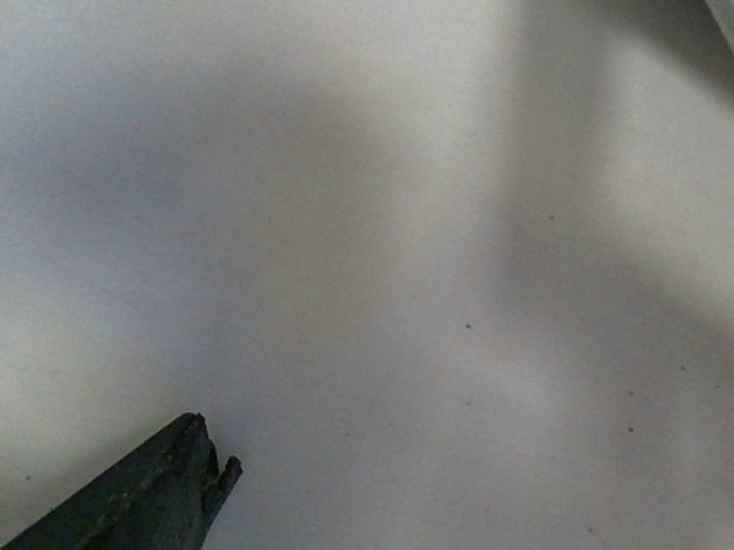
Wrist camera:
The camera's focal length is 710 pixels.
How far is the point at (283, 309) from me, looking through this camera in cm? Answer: Approximately 12 centimetres.
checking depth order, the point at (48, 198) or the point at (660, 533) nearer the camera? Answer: The point at (48, 198).
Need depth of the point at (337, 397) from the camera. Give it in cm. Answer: Approximately 11 centimetres.
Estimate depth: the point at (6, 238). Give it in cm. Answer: Approximately 10 centimetres.
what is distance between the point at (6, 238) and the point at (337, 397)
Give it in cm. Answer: Approximately 5 centimetres.
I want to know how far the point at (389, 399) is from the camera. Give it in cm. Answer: Approximately 12 centimetres.
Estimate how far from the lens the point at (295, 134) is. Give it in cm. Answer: Approximately 13 centimetres.
